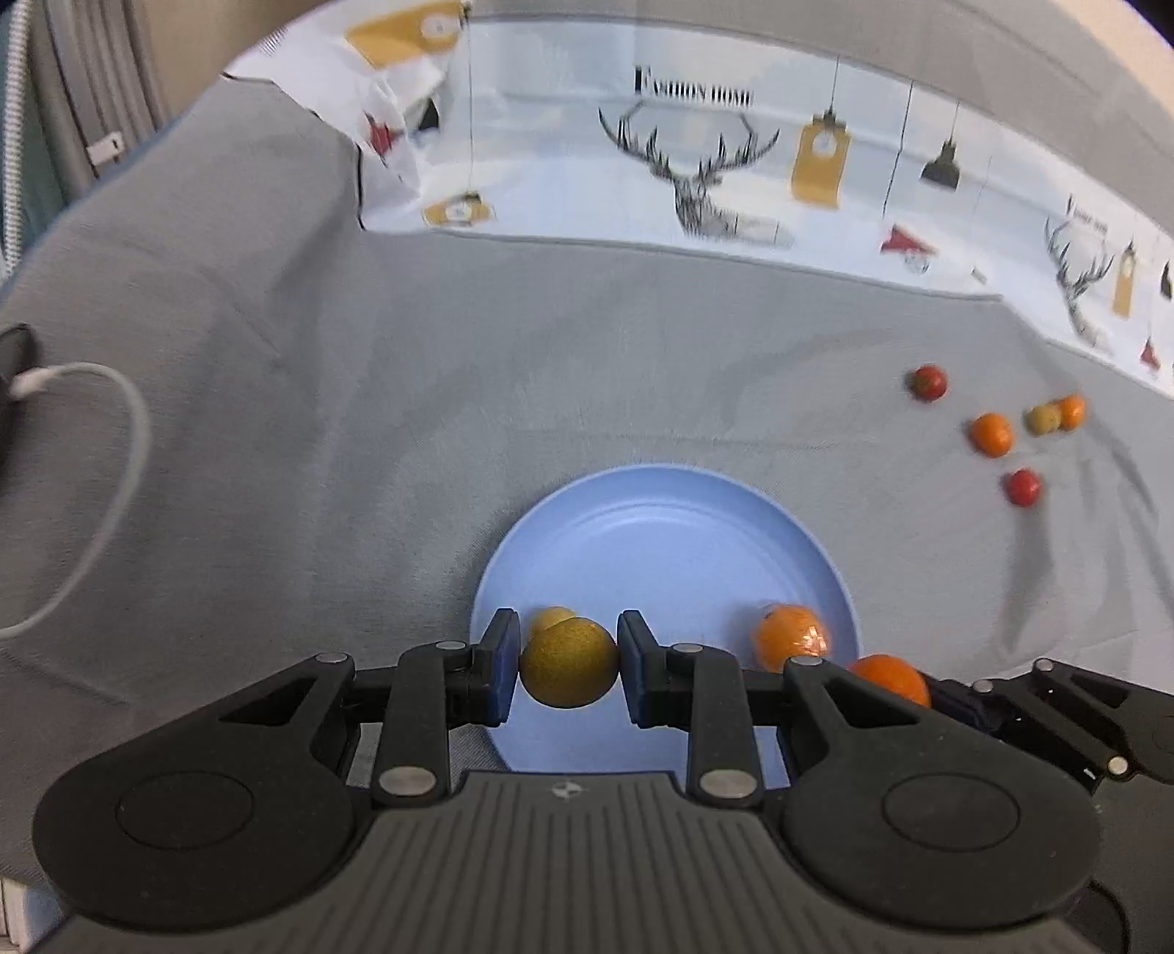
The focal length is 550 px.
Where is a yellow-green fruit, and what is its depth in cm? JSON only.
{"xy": [569, 663], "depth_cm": 12.9}
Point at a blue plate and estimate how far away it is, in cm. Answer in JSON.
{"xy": [665, 547], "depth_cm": 28.3}
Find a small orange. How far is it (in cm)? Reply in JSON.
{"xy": [791, 637], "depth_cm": 23.8}
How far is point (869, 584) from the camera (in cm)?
28.9
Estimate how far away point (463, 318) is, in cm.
36.9
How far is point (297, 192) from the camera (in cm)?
27.1
